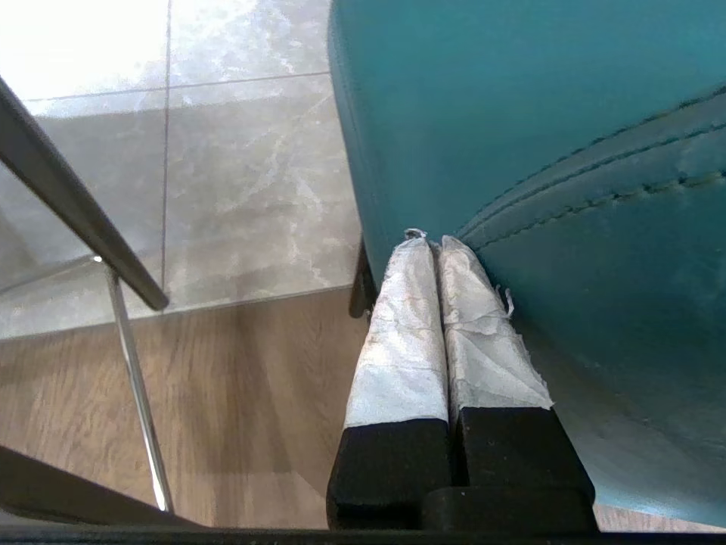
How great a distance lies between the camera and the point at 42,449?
0.749m

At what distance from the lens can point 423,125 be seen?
0.271 m

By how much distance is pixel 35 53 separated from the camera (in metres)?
1.212

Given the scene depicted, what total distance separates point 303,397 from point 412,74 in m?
0.618

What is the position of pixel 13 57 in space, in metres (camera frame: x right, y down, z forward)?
(-0.831, -0.512, 1.202)

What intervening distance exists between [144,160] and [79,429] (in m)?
0.558

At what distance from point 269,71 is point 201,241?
1.669ft

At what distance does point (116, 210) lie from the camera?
98.2 cm

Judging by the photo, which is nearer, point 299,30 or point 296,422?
point 296,422

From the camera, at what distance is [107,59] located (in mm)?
1214

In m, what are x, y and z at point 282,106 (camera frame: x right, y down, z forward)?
(-0.186, -0.386, 1.151)

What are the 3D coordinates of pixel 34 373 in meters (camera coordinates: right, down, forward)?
(-0.530, 0.164, 0.808)

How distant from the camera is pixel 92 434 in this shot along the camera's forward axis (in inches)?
30.09

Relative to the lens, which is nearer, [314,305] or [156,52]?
[314,305]

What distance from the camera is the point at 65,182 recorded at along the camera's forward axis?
0.530m

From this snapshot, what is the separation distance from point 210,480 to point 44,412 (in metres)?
0.285

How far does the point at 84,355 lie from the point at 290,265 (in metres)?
0.374

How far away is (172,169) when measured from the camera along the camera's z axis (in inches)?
40.96

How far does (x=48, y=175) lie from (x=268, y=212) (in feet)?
1.640

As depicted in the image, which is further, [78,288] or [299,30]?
[299,30]

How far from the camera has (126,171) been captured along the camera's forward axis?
103.4 centimetres
